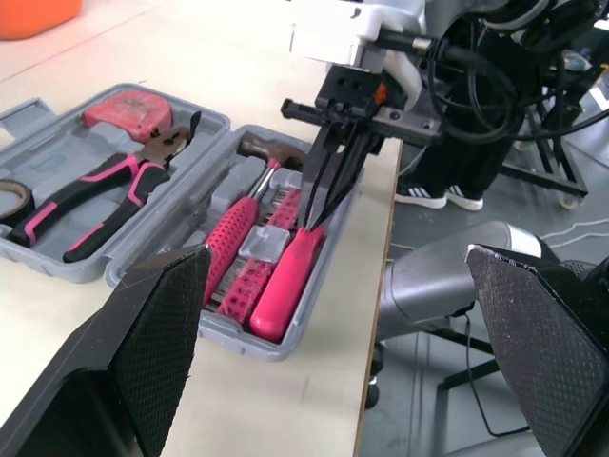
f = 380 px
**What's the distance to the point at x=568, y=28 from the camera position? Reply in plain English.**
From where the picture was taken, the point at x=568, y=28 is about 29.6 cm away.

**Between the point at x=271, y=153 and the point at x=306, y=392, which is nearer the lens? Reply in plain English.**
Comparing how far the point at x=306, y=392 and the point at x=271, y=153 are from the camera, the nearer is the point at x=306, y=392.

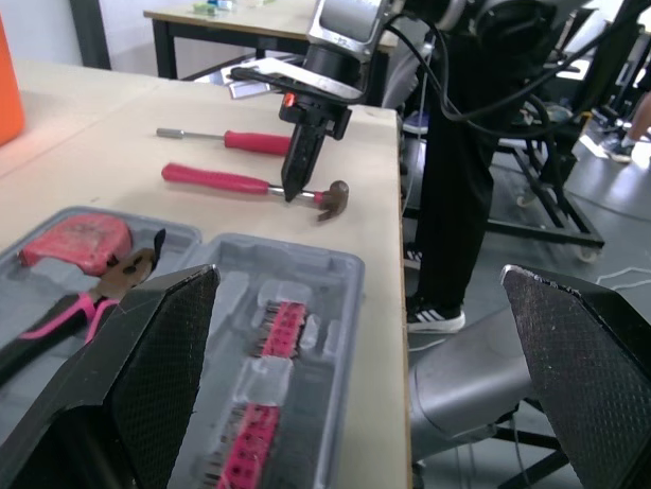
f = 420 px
**What's the distance to the point at x=314, y=287 from the camera position? Reply in plain English.**
From where the picture was taken, the point at x=314, y=287 is about 30.0 cm away.

**Between the point at x=393, y=167 and the point at x=578, y=461, which is nearer the lens? Reply in plain English.**
Comparing how far the point at x=578, y=461 and the point at x=393, y=167 are from the camera, the nearer is the point at x=578, y=461.

